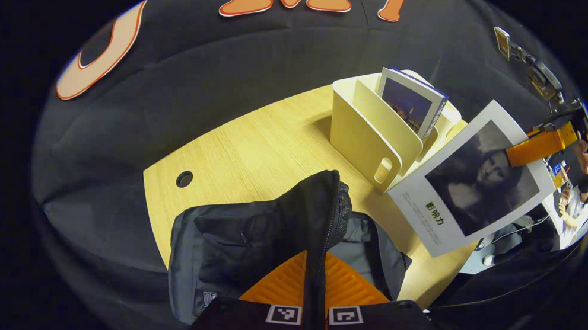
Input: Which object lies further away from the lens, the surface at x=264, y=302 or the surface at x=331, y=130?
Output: surface at x=331, y=130
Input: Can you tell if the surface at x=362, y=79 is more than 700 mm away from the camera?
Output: no
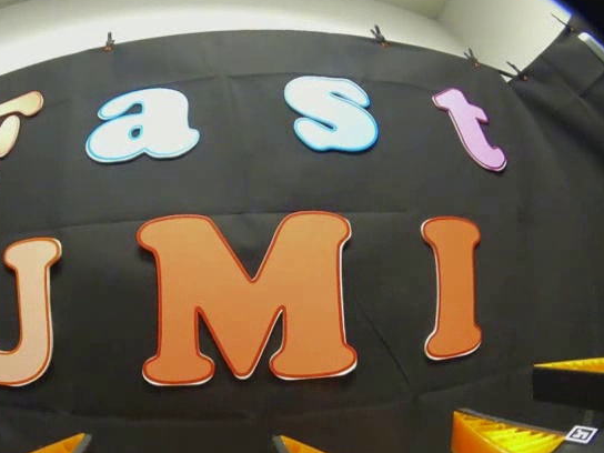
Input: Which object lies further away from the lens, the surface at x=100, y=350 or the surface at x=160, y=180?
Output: surface at x=160, y=180
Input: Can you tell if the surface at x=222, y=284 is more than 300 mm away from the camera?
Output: yes
